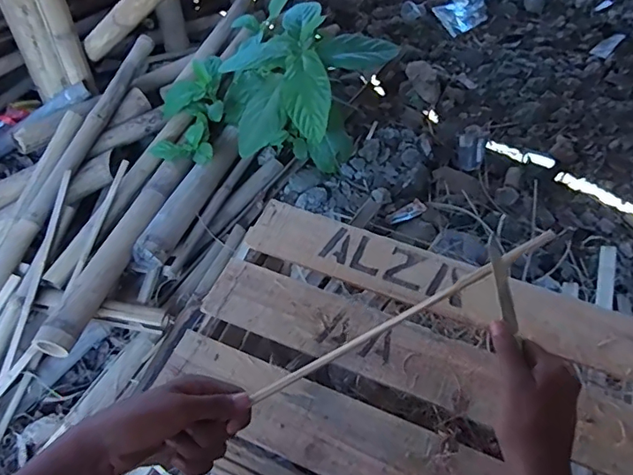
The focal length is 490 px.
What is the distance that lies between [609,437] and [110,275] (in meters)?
0.890

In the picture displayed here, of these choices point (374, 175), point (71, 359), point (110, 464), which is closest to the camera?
point (110, 464)

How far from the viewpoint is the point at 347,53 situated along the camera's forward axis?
1187mm

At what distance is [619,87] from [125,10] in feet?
4.855

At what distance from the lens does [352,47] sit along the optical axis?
47.33 inches

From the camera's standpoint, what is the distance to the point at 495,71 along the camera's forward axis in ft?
5.469

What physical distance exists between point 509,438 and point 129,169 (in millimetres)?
1039

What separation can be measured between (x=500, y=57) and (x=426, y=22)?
1.065ft

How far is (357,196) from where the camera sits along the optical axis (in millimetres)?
1371

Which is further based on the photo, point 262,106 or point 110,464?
point 262,106

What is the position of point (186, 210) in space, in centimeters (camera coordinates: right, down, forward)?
(-30.2, -6.2, 113.1)

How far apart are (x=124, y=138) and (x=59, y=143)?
168mm

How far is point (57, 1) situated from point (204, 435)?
4.101 ft

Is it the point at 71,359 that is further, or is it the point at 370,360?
the point at 71,359

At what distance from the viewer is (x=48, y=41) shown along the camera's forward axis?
1.267 metres

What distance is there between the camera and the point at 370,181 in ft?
4.624

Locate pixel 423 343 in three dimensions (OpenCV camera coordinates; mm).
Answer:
(133, 133, 623)

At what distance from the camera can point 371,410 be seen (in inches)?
22.52

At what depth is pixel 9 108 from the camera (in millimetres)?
1451

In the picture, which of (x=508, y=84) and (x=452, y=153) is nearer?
(x=452, y=153)

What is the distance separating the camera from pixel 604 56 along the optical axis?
5.677 ft

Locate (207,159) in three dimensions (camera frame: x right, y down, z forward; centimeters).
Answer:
(-27.3, -19.5, 122.5)

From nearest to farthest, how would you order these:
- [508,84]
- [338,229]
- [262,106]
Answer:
[338,229] → [262,106] → [508,84]
